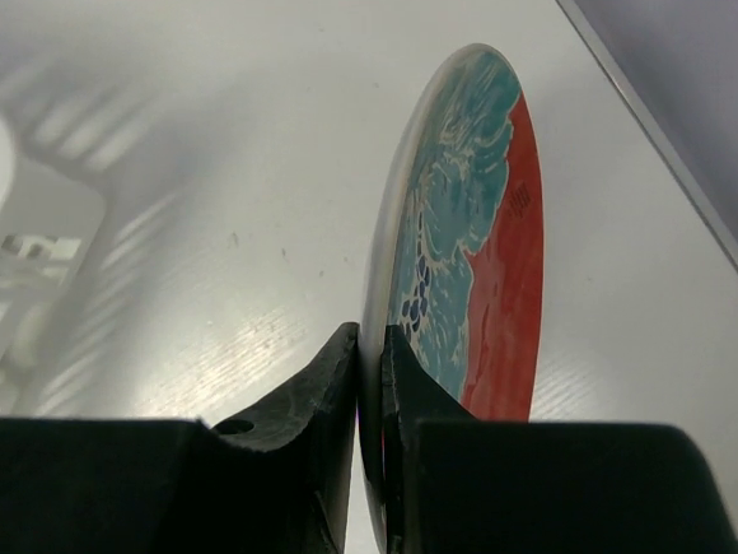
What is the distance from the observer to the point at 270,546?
49 millimetres

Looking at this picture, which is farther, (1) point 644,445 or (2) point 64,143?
(2) point 64,143

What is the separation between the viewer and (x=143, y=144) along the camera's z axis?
35.8cm

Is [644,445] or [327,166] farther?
[327,166]

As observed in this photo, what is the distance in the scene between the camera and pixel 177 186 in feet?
1.175

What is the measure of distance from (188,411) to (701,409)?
379 millimetres

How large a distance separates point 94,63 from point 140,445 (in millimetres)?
406

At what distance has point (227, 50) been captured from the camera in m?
0.357

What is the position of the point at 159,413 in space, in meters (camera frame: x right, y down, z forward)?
(-0.149, 0.097, 0.360)

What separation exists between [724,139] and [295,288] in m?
0.324

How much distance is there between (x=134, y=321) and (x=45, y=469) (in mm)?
357

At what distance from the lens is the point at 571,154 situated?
35.9 centimetres

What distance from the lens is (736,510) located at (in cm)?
36.4

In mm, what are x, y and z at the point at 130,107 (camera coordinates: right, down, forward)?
(-169, -120, 358)

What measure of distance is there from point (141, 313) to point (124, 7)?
0.219 m

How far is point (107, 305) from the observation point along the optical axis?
1.177ft

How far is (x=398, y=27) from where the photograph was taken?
356mm

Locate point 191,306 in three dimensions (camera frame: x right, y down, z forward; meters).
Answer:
(-0.126, 0.021, 0.359)

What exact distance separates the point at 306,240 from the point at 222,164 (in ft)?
0.262

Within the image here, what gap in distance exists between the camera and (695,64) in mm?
333
